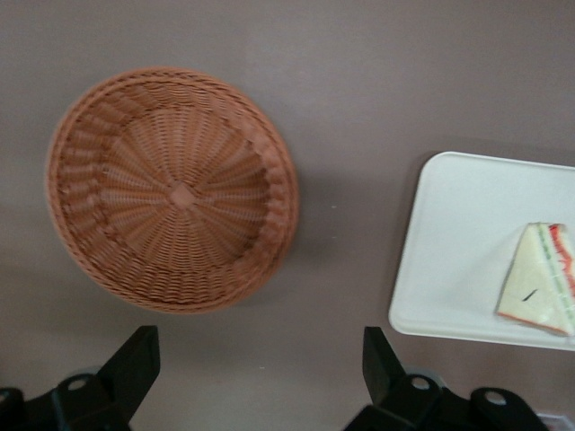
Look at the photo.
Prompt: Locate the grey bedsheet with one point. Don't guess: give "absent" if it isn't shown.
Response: absent

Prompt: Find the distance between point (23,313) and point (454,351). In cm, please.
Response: 64.2cm

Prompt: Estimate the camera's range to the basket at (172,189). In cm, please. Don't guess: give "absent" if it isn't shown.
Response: 44.3cm

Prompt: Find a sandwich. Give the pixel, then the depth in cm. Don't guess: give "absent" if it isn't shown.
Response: (539,289), 43.6cm

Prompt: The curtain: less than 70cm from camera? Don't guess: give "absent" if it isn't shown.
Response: absent

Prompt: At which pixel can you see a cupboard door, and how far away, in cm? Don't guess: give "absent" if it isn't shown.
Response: absent

